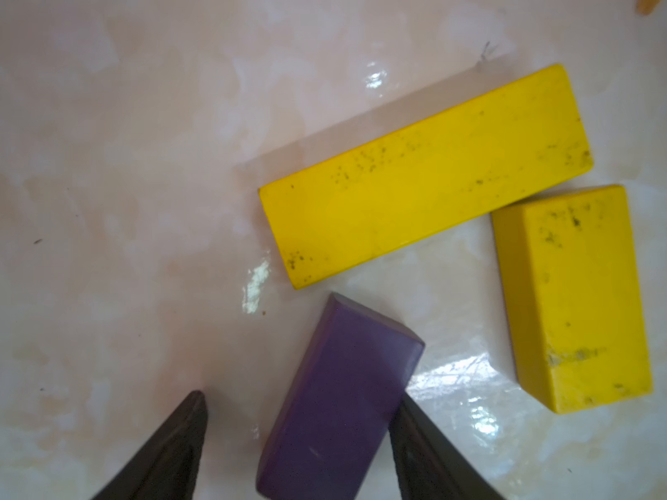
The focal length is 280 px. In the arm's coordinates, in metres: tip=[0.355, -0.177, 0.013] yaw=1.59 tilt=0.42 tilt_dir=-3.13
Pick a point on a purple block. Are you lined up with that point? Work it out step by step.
Purple block: pixel (341, 390)
Where the gripper would land: (300, 403)
Offset right in the image ≈ 0.011 m
Offset up in the image ≈ 0.013 m
Image right, in the arm's axes = (cos(yaw), sin(yaw)) = (cos(1.59), sin(1.59)) = (-0.019, 1.000)
Image up, in the arm's axes = (-sin(yaw), cos(yaw)) = (-1.000, -0.019)
Move = offset right · image right + offset up · image up = 0.011 · (-0.019, 1.000) + 0.013 · (-1.000, -0.019) = (-0.013, 0.011) m
Target = tip + move = (0.355, -0.177) + (-0.013, 0.011) = (0.342, -0.166) m
Distance to move = √((-0.013)² + 0.011²) = 0.017 m
Lined up (within 0.02 m)? 0.017 < 0.02, so yes
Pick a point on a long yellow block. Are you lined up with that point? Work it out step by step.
Long yellow block: pixel (423, 173)
Where the gripper would land: (300, 403)
Offset right in the image ≈ 0.034 m
Offset up in the image ≈ 0.069 m
Image right, in the arm's axes = (cos(yaw), sin(yaw)) = (cos(1.59), sin(1.59)) = (-0.019, 1.000)
Image up, in the arm's axes = (-sin(yaw), cos(yaw)) = (-1.000, -0.019)
Move = offset right · image right + offset up · image up = 0.034 · (-0.019, 1.000) + 0.069 · (-1.000, -0.019) = (-0.070, 0.033) m
Target = tip + move = (0.355, -0.177) + (-0.070, 0.033) = (0.285, -0.144) m
Distance to move = √((-0.070)² + 0.033²) = 0.077 m
Lined up (within 0.02 m)? 0.077 ≥ 0.02, so no
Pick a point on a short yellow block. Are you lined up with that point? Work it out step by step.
Short yellow block: pixel (571, 298)
Where the gripper would land: (300, 403)
Offset right in the image ≈ 0.078 m
Offset up in the image ≈ 0.037 m
Image right, in the arm's axes = (cos(yaw), sin(yaw)) = (cos(1.59), sin(1.59)) = (-0.019, 1.000)
Image up, in the arm's axes = (-sin(yaw), cos(yaw)) = (-1.000, -0.019)
Move = offset right · image right + offset up · image up = 0.078 · (-0.019, 1.000) + 0.037 · (-1.000, -0.019) = (-0.038, 0.077) m
Target = tip + move = (0.355, -0.177) + (-0.038, 0.077) = (0.317, -0.100) m
Distance to move = √((-0.038)² + 0.077²) = 0.086 m
Lined up (within 0.02 m)? 0.086 ≥ 0.02, so no
